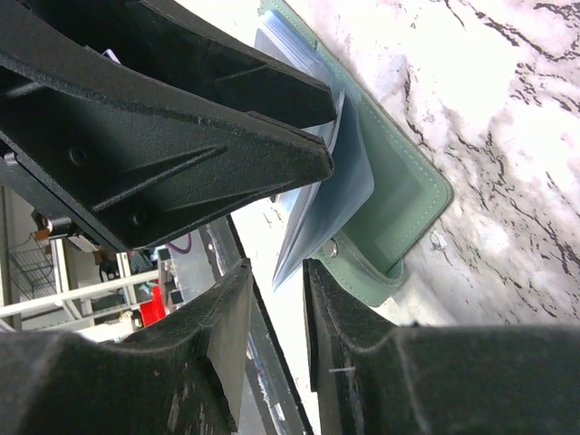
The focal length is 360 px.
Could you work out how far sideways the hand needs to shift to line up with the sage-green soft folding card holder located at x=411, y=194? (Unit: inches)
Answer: Right 2.1 inches
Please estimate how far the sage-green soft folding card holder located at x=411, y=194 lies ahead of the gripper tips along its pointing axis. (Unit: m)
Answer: 0.016 metres
